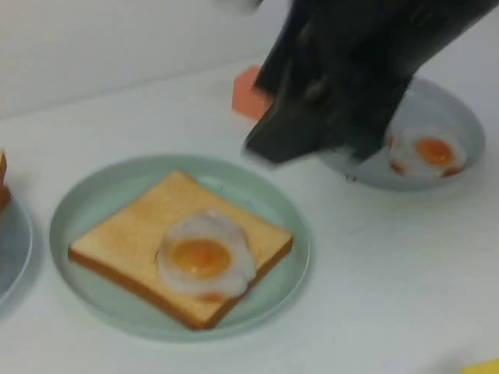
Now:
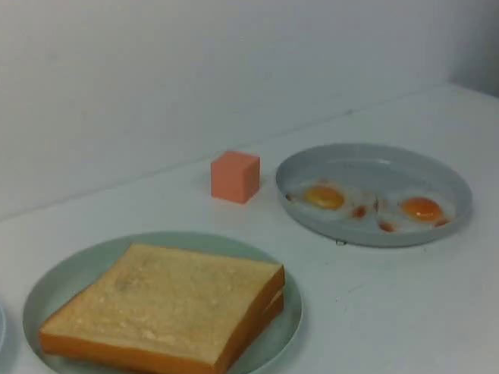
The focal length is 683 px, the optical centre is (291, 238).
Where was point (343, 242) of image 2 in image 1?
[353, 178]
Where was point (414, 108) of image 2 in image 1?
hidden
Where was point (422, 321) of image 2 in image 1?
[415, 275]
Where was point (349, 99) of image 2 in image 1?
hidden
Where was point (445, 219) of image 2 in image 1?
[455, 166]
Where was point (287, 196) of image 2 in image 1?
hidden
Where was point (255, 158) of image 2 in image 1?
hidden
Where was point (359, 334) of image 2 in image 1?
[355, 281]
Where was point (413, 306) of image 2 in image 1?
[409, 259]
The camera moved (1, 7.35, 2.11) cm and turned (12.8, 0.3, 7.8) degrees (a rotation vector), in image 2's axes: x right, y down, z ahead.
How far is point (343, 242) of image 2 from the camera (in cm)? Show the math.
Same point in image 1: (353, 178)
Lens distortion: small
Corrected for the turn = (353, 178) rotated by (-12.8, -0.3, -7.8) degrees = (351, 323)
Shift in y = 323 - 242 = 81 px
Pixels from centre = 323 - 238 = 85 px
Depth = (focal length * move down - pixels from centre * move ahead) / shift = (683 * 7.35 - 85 * 2.11) / 81 = (5020.05 - 179.35) / 81 = 4840.7 / 81 = 59.8 cm
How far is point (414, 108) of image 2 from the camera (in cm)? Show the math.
Same point in image 1: hidden, so can't triangulate
Depth by eye ≈ 88.5 cm
